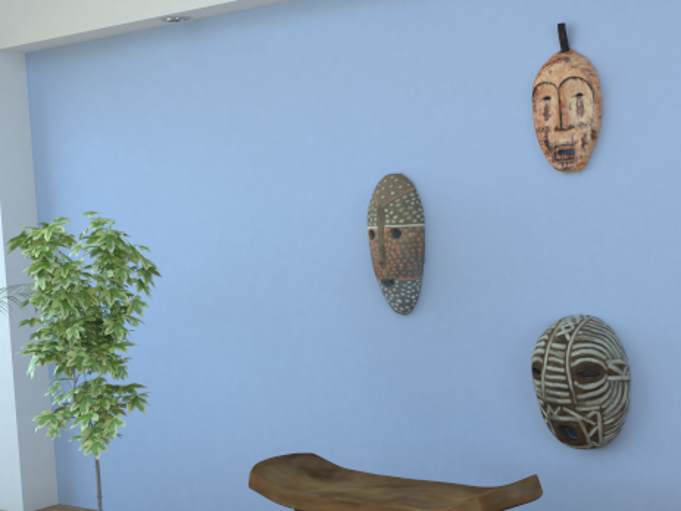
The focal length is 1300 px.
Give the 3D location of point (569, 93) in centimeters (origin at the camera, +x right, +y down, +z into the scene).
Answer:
(78, -55, 437)

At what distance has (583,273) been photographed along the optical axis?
444 cm

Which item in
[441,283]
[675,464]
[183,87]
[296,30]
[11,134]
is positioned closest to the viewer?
[675,464]

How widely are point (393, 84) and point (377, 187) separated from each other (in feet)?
1.30

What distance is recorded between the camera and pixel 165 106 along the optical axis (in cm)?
578

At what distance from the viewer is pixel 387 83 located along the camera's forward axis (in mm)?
4942

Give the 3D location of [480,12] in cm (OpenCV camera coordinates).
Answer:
(50, -87, 464)

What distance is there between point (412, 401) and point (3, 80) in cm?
270

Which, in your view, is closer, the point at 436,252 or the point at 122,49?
the point at 436,252

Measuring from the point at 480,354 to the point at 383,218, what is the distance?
62 centimetres

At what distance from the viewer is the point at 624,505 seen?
173 inches

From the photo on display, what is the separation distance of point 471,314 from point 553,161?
0.68 meters

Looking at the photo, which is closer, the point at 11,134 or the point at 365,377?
the point at 365,377

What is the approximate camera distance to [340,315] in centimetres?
519

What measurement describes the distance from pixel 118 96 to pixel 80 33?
334 millimetres

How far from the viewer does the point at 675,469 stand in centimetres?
426

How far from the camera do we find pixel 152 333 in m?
5.95

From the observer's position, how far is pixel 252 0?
17.0 feet

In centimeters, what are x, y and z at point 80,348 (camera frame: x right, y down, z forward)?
(-87, 31, 446)

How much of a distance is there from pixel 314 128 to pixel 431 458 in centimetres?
138

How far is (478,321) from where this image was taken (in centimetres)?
475

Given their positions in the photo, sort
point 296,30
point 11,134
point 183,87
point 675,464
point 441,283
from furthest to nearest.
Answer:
point 11,134 → point 183,87 → point 296,30 → point 441,283 → point 675,464
